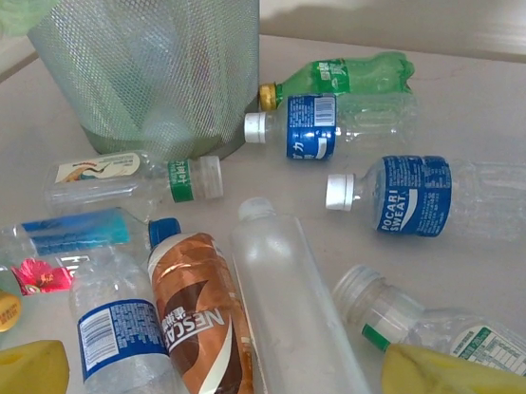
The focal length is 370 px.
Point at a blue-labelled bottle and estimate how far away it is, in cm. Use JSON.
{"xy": [311, 127], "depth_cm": 34.7}
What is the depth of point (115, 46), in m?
0.290
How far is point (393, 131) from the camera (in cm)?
34.1
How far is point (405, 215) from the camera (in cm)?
28.1
